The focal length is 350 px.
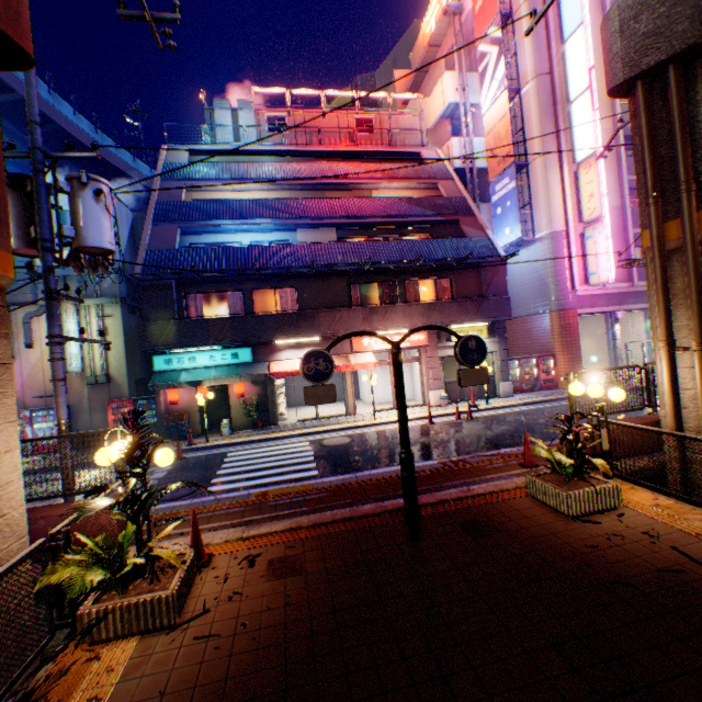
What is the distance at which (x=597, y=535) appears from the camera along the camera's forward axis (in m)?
5.28

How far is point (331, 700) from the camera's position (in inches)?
124

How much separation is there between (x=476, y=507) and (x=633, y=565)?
2.40 metres

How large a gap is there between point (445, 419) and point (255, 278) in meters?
11.2

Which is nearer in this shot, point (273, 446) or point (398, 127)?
point (273, 446)

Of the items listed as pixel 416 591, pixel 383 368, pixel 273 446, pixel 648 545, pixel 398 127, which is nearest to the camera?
pixel 416 591

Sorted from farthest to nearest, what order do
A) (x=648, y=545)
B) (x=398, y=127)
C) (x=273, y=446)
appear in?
(x=398, y=127) > (x=273, y=446) > (x=648, y=545)

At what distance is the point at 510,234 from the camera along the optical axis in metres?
21.9

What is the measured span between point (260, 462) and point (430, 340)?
34.9 feet

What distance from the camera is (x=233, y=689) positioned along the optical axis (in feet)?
11.0

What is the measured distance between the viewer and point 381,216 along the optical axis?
63.8 ft

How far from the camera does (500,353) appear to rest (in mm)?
19234

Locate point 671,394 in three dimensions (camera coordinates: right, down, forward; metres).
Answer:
(5.88, 0.79, 6.44)

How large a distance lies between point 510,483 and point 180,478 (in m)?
9.70

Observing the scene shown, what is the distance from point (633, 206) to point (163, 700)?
101ft

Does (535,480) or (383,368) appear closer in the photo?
(535,480)

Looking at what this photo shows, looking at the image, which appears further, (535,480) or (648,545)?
(535,480)

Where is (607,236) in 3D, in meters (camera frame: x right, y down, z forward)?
(13.59, -6.08, 18.62)

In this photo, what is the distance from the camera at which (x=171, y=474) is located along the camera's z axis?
11781mm

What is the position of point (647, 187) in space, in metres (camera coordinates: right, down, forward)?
(5.48, -3.03, 6.49)

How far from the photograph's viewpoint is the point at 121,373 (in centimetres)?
1758

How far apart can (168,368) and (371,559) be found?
1424 cm

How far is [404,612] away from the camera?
4125 millimetres
